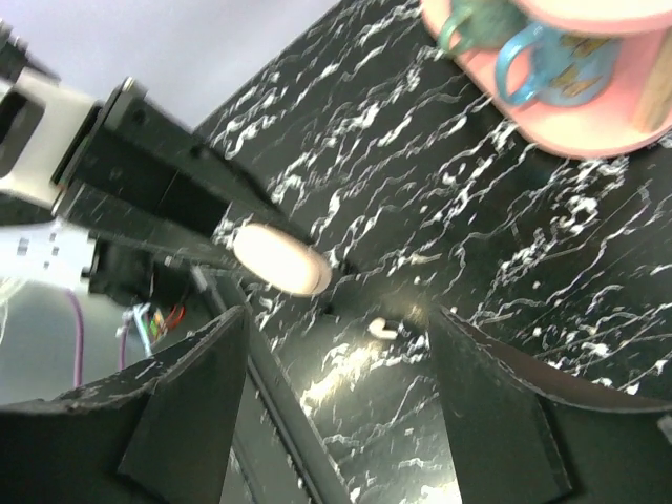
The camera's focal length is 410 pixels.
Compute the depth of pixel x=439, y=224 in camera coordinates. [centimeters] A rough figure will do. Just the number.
49
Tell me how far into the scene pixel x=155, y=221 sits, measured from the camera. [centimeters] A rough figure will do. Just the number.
22
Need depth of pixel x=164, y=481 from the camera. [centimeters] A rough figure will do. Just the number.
8
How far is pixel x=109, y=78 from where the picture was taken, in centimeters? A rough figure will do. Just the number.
63
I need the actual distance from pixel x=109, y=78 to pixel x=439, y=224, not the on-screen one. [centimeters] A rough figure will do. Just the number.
55
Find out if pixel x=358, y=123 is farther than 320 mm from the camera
Yes
